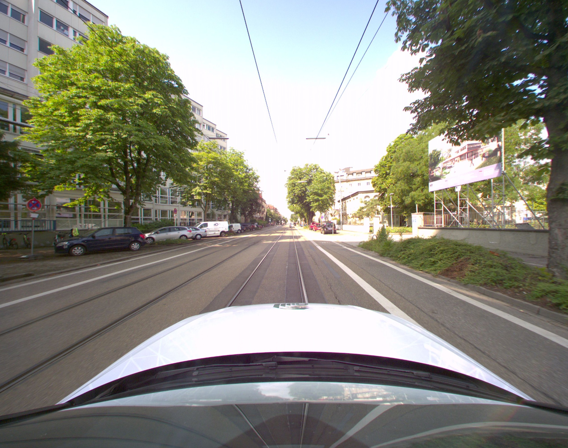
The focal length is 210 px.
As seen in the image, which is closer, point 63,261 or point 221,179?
point 63,261

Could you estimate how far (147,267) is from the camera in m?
7.69

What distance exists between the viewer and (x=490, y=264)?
5733 mm

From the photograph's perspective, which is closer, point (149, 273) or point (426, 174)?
point (149, 273)

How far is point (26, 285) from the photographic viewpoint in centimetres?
584

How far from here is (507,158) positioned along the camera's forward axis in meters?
4.97

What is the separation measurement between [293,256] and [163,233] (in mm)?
14394

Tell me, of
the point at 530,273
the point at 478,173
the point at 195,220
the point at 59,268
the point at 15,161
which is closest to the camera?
the point at 530,273

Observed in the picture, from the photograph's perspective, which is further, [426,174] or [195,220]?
[195,220]

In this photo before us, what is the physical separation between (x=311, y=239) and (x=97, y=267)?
48.7 ft

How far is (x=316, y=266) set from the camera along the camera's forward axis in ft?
23.9

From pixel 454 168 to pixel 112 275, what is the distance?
56.1 feet

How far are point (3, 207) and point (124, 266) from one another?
908 centimetres

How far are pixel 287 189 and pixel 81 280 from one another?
5528cm

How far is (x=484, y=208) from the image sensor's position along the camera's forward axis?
10852 millimetres

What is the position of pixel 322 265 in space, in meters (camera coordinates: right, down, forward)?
(1.22, 1.49, 7.48)

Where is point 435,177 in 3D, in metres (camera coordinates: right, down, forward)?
(9.88, -3.01, 14.28)

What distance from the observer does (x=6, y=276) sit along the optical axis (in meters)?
6.22

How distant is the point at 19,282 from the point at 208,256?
5624 mm

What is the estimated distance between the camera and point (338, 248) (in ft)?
41.6

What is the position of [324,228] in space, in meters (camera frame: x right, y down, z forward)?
(4.79, 0.73, 27.93)

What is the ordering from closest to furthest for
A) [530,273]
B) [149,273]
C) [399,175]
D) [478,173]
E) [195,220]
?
1. [530,273]
2. [149,273]
3. [478,173]
4. [399,175]
5. [195,220]

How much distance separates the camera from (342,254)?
10301 millimetres
